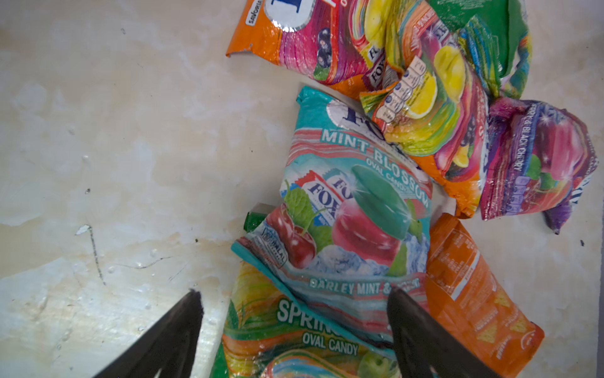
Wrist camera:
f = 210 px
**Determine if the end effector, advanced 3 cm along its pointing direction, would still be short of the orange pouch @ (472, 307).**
yes

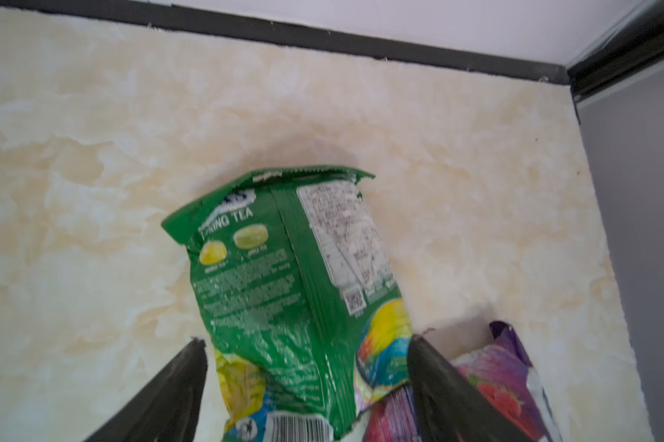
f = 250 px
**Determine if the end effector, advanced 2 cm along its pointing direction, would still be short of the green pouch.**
yes

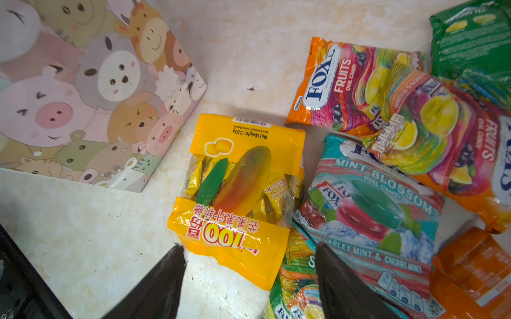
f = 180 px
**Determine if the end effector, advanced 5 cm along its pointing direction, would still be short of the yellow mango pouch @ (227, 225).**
yes

